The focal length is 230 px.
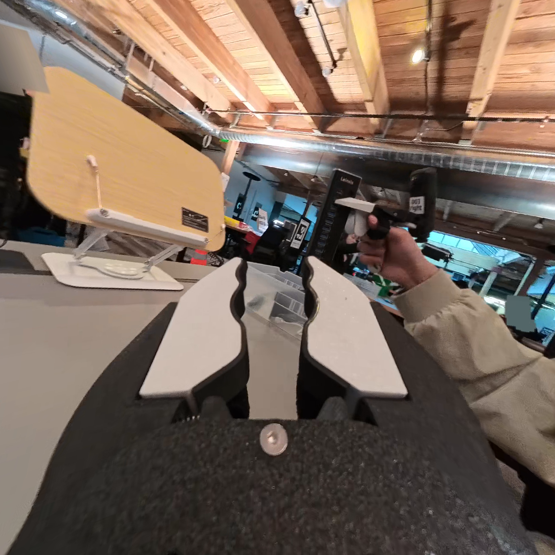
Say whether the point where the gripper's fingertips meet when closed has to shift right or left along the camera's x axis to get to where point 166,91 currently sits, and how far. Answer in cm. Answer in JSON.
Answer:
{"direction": "left", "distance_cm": 221.9}

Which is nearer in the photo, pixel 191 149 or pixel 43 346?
pixel 43 346

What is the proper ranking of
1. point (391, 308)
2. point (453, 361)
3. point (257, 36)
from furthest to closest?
point (257, 36)
point (391, 308)
point (453, 361)

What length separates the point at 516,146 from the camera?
3157 mm

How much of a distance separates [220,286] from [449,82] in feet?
14.279

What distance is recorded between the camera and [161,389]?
62 millimetres

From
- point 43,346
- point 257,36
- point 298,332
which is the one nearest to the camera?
point 43,346

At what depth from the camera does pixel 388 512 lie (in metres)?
0.040

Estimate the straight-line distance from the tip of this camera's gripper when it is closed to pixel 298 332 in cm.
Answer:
39.9

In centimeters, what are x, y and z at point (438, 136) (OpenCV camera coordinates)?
(248.6, -218.2, 360.5)

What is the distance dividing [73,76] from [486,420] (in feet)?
2.600

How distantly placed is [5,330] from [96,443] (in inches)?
12.27

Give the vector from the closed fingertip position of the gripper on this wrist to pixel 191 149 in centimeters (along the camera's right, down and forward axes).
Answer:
(-19.4, -28.0, 38.5)

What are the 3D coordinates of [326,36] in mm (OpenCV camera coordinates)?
(626, -3082, 2975)

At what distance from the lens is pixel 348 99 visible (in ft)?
12.976

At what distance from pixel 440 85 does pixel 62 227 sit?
4511 millimetres

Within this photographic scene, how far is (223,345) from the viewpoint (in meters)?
0.075

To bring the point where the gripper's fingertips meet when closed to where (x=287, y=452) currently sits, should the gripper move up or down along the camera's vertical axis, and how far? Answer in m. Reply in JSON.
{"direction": "down", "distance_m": 0.046}

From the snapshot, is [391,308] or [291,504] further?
[391,308]

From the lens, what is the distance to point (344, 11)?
7.261 feet

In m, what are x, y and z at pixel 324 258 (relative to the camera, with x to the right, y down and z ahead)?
(0.086, -0.034, 0.428)

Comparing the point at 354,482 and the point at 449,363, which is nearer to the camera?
the point at 354,482

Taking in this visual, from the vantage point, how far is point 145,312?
0.386 m

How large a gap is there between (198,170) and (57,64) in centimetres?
654.4

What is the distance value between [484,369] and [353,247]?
3.719 feet

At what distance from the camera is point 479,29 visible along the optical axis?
2.271 m

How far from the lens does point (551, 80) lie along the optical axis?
2470mm
